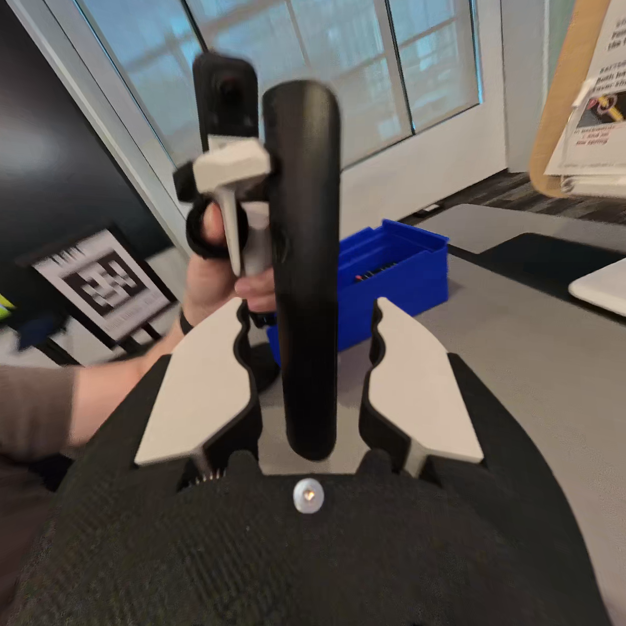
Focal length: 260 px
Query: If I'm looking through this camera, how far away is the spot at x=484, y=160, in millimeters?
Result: Around 2792 millimeters
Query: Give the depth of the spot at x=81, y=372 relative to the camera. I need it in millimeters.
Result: Around 367 millimeters
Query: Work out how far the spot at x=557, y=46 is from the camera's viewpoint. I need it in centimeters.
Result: Around 222.7 centimeters
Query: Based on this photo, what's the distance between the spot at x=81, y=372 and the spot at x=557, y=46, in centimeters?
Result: Around 383.0 centimeters
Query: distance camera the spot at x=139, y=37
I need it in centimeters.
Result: Around 205.4 centimeters
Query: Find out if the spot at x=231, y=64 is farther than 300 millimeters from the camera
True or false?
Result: False
